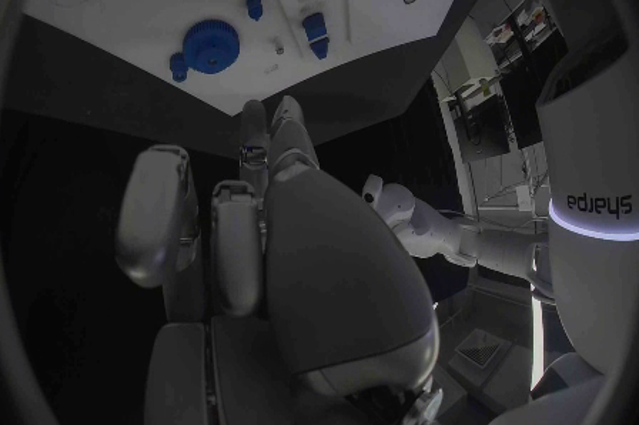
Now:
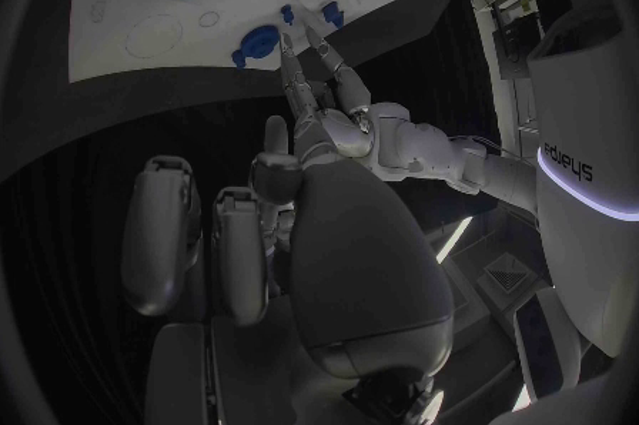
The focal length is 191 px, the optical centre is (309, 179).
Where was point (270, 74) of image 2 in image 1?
[224, 123]
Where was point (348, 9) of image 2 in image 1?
[334, 41]
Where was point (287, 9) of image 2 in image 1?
[255, 0]
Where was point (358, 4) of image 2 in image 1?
[346, 39]
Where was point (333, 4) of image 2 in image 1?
[318, 17]
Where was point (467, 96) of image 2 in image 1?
[431, 181]
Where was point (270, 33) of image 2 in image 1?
[226, 34]
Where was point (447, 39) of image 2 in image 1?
[412, 127]
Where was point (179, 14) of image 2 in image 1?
out of view
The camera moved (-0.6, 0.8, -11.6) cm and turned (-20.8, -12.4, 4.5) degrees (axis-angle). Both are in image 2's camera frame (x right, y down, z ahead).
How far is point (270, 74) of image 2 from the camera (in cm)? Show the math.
Match in image 1: (224, 123)
Lens distortion: too large to triangulate
Depth ≈ 43.0 cm
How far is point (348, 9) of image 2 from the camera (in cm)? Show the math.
Match in image 1: (334, 41)
Lens distortion: too large to triangulate
Depth ≈ 25.9 cm
